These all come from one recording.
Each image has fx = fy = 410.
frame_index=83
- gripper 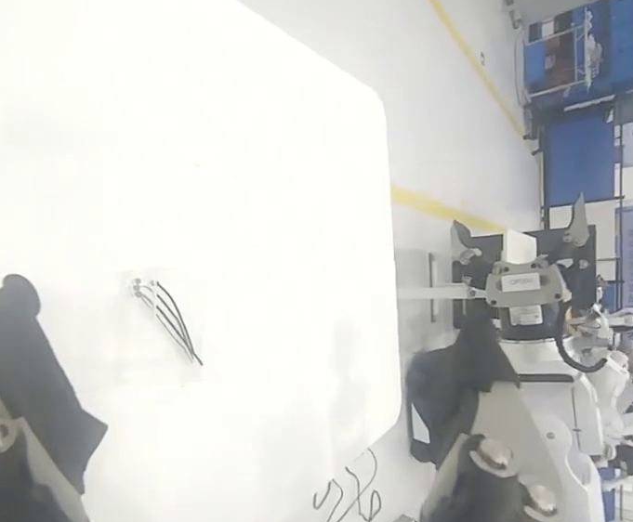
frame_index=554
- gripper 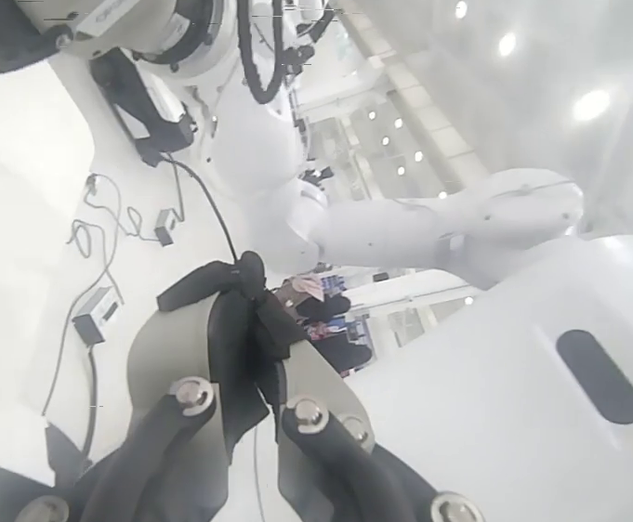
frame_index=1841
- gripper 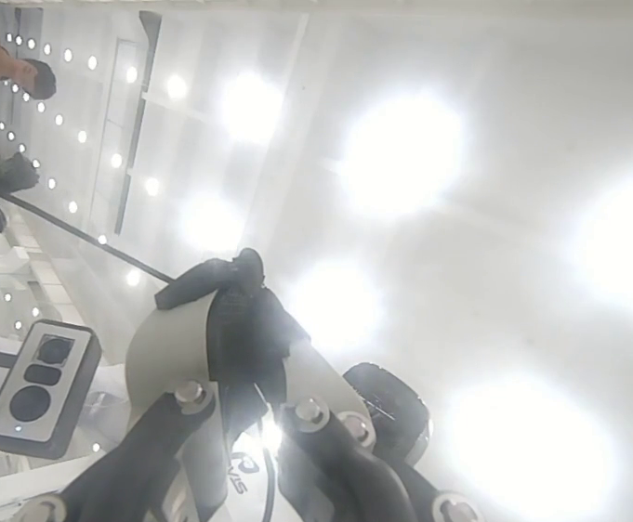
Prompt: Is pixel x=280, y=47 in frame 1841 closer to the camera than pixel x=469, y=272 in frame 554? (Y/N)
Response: N

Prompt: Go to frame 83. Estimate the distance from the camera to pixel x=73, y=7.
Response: About 12.4 inches

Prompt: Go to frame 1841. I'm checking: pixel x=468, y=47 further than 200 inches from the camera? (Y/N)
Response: N

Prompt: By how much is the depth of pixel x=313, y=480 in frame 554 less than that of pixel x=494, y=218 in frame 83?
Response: 176.5 inches

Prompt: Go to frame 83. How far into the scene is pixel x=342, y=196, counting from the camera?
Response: About 26.1 inches

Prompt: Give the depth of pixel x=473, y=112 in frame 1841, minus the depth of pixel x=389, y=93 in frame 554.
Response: -146.8 inches

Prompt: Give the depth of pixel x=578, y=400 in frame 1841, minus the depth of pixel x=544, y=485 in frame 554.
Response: 78.3 inches

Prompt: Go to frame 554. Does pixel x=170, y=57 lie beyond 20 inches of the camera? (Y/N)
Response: N

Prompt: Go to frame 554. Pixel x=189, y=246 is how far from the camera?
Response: About 115.7 inches

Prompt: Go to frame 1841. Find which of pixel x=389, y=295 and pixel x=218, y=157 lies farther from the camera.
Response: Pixel x=218, y=157

